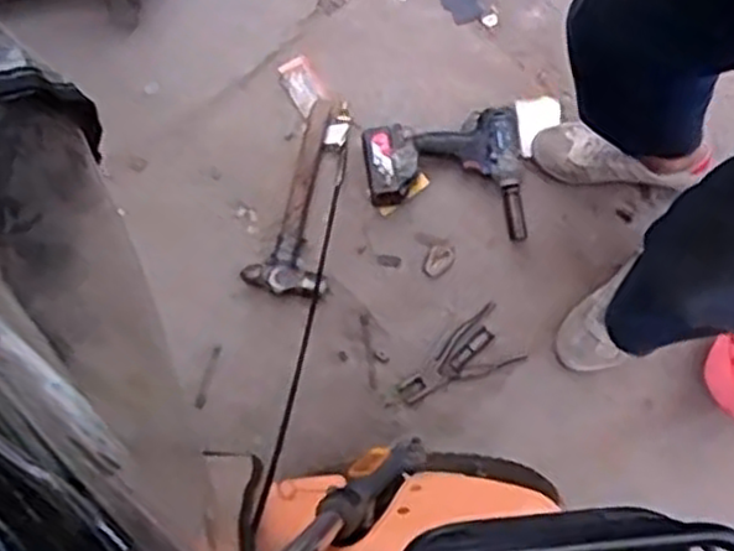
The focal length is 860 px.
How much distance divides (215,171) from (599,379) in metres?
0.636

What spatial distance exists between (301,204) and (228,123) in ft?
0.549

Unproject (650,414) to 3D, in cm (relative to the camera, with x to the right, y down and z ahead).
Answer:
(41.5, 20.1, 123.2)

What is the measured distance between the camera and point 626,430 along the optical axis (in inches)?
48.39

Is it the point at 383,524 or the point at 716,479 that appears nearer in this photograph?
the point at 383,524

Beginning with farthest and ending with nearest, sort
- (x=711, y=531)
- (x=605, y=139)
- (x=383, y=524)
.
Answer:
1. (x=605, y=139)
2. (x=383, y=524)
3. (x=711, y=531)

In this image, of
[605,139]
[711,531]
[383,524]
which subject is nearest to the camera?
[711,531]

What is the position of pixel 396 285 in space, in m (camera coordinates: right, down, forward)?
(0.048, 0.012, 1.265)

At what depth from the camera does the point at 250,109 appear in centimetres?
130.6

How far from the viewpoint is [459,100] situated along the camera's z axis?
50.93 inches

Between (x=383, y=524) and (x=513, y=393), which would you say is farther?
(x=513, y=393)

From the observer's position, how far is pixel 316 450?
3.946 ft

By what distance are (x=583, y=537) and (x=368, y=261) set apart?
705 millimetres

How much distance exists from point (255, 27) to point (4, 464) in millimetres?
1181

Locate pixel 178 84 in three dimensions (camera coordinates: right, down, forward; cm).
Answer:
(-27.0, -28.2, 128.4)

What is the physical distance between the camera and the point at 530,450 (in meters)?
1.210

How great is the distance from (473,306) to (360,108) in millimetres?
342

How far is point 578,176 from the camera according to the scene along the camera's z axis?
125.7cm

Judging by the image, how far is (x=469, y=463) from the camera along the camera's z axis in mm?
1063

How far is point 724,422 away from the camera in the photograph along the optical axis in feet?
4.025

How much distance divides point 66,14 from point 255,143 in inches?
12.03

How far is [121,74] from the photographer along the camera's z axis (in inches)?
49.55
